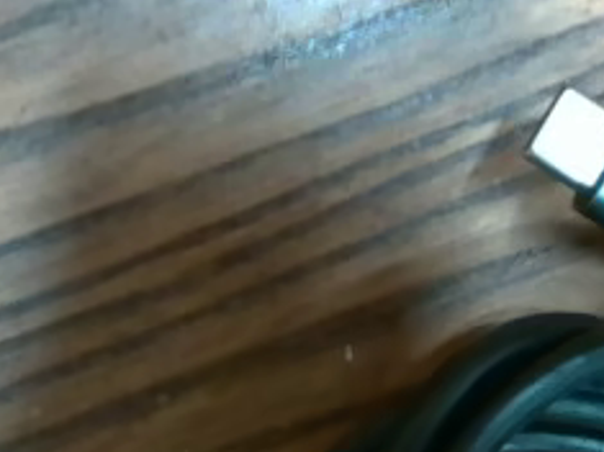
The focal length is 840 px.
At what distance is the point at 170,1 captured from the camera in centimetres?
9.4

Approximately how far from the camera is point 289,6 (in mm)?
95

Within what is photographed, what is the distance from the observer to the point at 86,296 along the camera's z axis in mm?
96

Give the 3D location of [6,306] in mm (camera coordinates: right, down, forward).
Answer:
(-33, 9, 96)

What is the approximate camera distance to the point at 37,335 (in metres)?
0.097

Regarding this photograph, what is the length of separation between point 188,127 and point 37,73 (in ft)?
0.056

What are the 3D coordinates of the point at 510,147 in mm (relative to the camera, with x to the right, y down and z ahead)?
(24, -9, 97)

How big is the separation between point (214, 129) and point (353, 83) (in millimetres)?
16

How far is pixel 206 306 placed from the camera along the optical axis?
0.319ft

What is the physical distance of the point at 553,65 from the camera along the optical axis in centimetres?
9.7

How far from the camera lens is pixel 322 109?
0.315 feet

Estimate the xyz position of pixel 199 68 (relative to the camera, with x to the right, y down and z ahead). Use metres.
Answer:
(-0.011, -0.017, 0.095)

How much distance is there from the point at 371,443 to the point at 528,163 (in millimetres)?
37

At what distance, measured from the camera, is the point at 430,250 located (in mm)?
98

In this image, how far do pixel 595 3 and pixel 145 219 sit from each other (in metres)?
0.057

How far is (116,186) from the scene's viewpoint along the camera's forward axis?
96mm

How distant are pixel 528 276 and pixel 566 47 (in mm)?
27

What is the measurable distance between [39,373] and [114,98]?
32 millimetres
